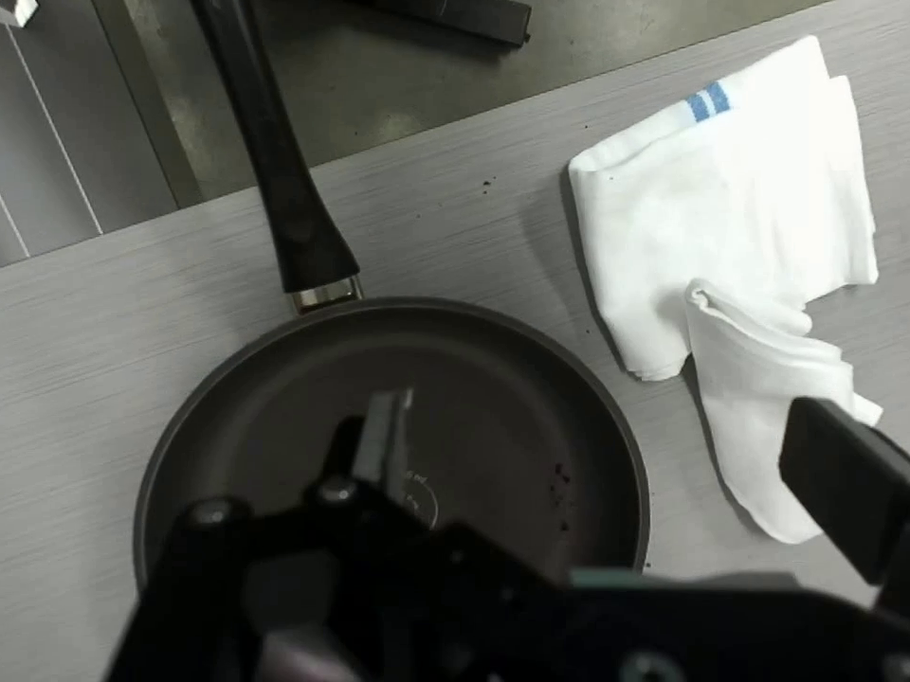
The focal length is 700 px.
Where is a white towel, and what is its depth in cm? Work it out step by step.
Pixel: (722, 192)
Edge pixels: (591, 276), (860, 150)
Apparent span = sqrt((860 - 591)^2 + (276 - 150)^2) = 297 px
Actual span: about 19.5 cm
Distance from the camera = focal length * actual span / apparent span = 700 * 19.5 / 297 = 46.0 cm
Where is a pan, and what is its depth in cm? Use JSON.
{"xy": [524, 456], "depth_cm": 48.4}
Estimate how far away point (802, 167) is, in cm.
45.1
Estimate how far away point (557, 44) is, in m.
1.323
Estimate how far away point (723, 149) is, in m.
0.436
